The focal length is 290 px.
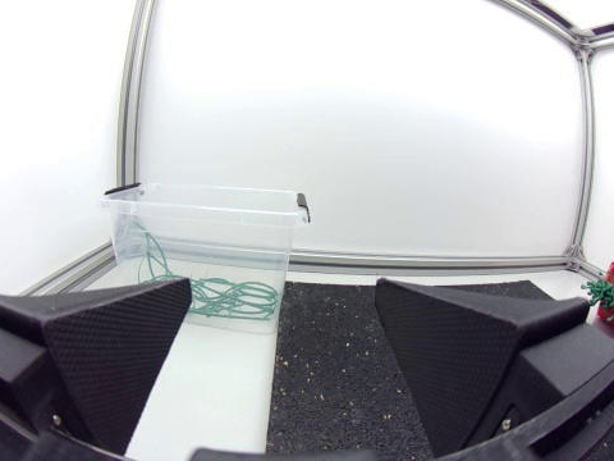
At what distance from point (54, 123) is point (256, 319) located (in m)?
0.449

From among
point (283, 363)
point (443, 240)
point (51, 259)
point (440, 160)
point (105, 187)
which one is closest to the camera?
point (283, 363)

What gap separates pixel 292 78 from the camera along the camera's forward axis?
21.92 inches

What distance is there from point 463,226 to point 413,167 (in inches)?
8.15

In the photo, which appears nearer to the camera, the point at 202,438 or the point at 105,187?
the point at 202,438

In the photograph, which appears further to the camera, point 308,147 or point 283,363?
point 308,147

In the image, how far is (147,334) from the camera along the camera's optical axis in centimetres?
6.3

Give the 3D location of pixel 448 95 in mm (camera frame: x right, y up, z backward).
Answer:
(342, 309, -574)

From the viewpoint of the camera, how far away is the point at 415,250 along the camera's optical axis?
2.190 ft

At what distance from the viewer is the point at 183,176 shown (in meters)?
0.602

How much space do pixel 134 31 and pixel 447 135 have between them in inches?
30.17

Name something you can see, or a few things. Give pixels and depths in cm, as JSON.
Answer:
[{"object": "frame posts", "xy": [128, 88], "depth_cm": 49.4}]

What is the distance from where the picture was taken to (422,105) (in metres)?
0.581

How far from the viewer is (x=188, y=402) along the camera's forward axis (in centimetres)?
24.0

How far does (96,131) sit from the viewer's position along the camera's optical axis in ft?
1.437

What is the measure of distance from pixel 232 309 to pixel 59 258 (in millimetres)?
329

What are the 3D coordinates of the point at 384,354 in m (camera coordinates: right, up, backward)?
(0.100, -0.158, -0.338)

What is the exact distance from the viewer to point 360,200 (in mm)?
631
